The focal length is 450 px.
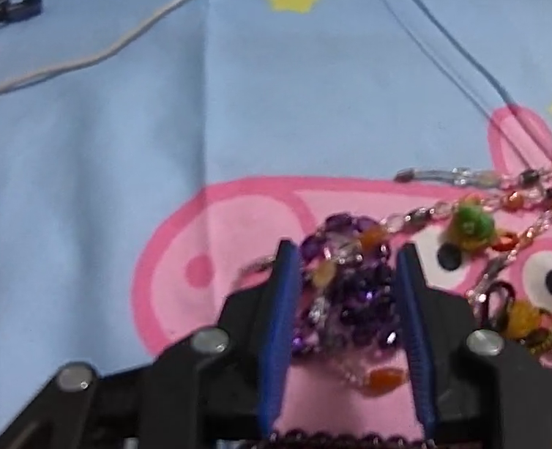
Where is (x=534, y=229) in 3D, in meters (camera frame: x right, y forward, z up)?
(0.095, 0.149, -0.005)

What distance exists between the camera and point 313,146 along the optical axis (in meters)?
0.17

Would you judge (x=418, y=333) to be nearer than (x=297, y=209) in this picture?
Yes

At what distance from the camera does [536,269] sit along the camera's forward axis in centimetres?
14.2

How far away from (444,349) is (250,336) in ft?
0.12

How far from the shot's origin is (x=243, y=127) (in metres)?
0.17

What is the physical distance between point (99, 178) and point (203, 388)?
11.1 cm

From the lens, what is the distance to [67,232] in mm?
151

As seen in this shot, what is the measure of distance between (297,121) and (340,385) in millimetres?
100

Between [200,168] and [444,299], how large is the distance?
0.10 m

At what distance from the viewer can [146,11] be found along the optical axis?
208 millimetres

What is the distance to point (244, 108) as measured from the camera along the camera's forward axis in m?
0.18

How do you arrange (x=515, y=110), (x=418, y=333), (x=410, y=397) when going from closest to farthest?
(x=418, y=333) → (x=410, y=397) → (x=515, y=110)

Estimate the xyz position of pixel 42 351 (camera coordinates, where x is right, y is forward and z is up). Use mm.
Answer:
(-77, 131, -44)

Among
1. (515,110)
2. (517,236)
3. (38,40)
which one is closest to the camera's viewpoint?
(517,236)

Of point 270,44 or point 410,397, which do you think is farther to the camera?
point 270,44

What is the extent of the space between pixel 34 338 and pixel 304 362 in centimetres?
8.9

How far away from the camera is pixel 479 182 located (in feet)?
0.52

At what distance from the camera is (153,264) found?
0.15 meters

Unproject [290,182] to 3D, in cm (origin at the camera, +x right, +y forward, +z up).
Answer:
(0.5, 16.1, 1.5)

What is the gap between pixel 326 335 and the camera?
0.440 feet

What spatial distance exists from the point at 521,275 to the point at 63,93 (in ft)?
0.66

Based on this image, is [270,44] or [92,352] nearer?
[92,352]
